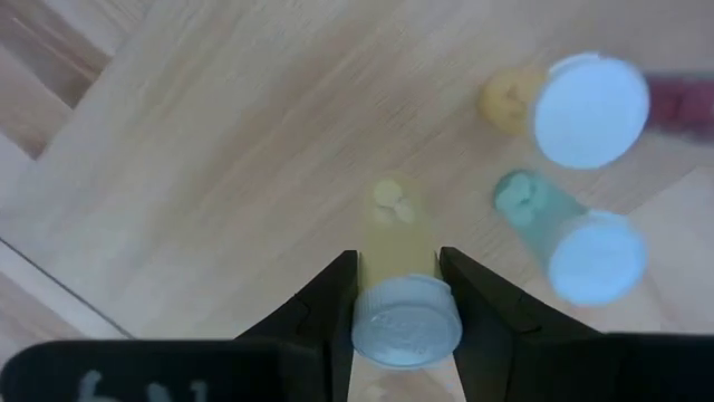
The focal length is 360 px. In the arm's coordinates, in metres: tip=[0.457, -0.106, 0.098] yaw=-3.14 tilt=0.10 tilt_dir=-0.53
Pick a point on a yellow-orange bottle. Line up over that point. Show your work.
Yellow-orange bottle: pixel (569, 106)
Where the gripper would land: (397, 262)
Offset right in the picture ~ 0.039 m
Offset up in the picture ~ 0.046 m
Picture right, in the arm's axes = (cos(yaw), sin(yaw)) = (cos(-3.14), sin(-3.14)) = (-1.000, -0.002)
Picture up, in the arm's axes = (-sin(yaw), cos(yaw)) = (0.002, -1.000)
Move = offset right * picture right + offset up * picture up = 0.039 * (-1.000, -0.002) + 0.046 * (0.002, -1.000) = (-0.039, -0.046) m
Target = tip + move = (0.457, -0.106) + (-0.039, -0.046) = (0.418, -0.152) m
Length of the move = sqrt((-0.039)**2 + (-0.046)**2) = 0.060 m
Lined up already (within 0.02 m)? 0.060 >= 0.02, so no
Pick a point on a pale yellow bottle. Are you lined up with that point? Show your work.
Pale yellow bottle: pixel (403, 278)
Where the gripper would land: (397, 262)
Offset right in the picture ~ 0.001 m
Offset up in the picture ~ 0.007 m, after correcting for the viewing angle (in raw pixels, the point is below the landing spot)
Picture right, in the arm's axes = (cos(yaw), sin(yaw)) = (cos(-3.14), sin(-3.14)) = (-1.000, -0.002)
Picture up, in the arm's axes = (-sin(yaw), cos(yaw)) = (0.002, -1.000)
Move = offset right * picture right + offset up * picture up = 0.001 * (-1.000, -0.002) + 0.007 * (0.002, -1.000) = (-0.001, -0.007) m
Target = tip + move = (0.457, -0.106) + (-0.001, -0.007) = (0.456, -0.113) m
Length of the move = sqrt((-0.001)**2 + (-0.007)**2) = 0.007 m
Lined up (within 0.02 m)? 0.007 < 0.02, so yes
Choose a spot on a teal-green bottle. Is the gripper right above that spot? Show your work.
Teal-green bottle: pixel (563, 233)
Where the gripper would land: (397, 262)
Offset right in the picture ~ 0.046 m
Offset up in the picture ~ 0.012 m
Picture right, in the arm's axes = (cos(yaw), sin(yaw)) = (cos(-3.14), sin(-3.14)) = (-1.000, -0.002)
Picture up, in the arm's axes = (-sin(yaw), cos(yaw)) = (0.002, -1.000)
Move = offset right * picture right + offset up * picture up = 0.046 * (-1.000, -0.002) + 0.012 * (0.002, -1.000) = (-0.046, -0.012) m
Target = tip + move = (0.457, -0.106) + (-0.046, -0.012) = (0.411, -0.118) m
Length of the move = sqrt((-0.046)**2 + (-0.012)**2) = 0.048 m
Lined up (within 0.02 m)? 0.048 >= 0.02, so no
